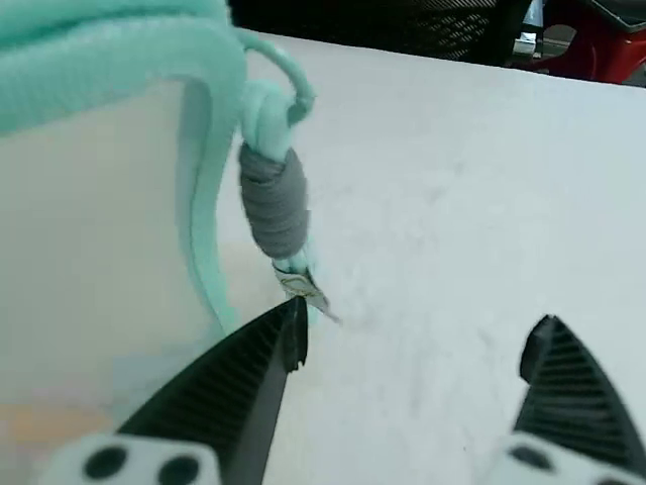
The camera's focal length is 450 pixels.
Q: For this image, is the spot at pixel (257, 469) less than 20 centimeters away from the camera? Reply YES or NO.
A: YES
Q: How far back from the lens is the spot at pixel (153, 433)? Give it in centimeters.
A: The z-distance from the camera to the spot at pixel (153, 433) is 8.2 centimeters.
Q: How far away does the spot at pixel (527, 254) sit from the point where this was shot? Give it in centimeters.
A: Along the camera's viewing axis, the spot at pixel (527, 254) is 29.8 centimeters out.
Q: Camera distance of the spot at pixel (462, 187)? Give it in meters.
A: The estimated depth of the spot at pixel (462, 187) from the camera is 0.327 meters.
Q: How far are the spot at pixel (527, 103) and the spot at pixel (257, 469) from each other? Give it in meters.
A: The spot at pixel (527, 103) and the spot at pixel (257, 469) are 0.372 meters apart.
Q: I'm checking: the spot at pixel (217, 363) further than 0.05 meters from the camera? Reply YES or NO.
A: YES
